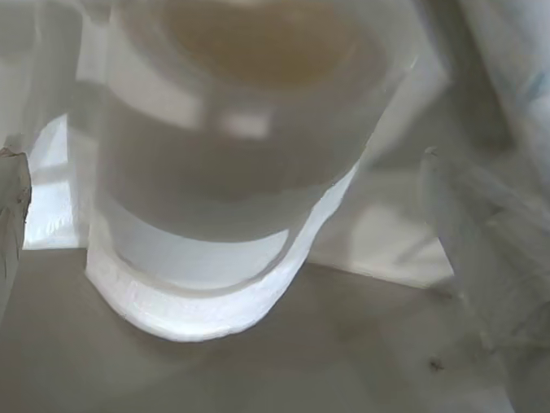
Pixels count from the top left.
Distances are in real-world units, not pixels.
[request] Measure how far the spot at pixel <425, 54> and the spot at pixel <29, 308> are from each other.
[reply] ~0.140 m
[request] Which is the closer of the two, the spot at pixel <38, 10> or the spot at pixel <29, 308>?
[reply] The spot at pixel <38, 10>
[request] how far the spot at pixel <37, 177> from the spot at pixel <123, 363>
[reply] ~0.066 m
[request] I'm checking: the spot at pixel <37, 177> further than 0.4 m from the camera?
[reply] No
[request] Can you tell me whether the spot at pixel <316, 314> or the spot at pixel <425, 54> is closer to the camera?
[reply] The spot at pixel <425, 54>
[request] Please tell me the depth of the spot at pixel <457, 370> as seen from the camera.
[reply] ~0.258 m
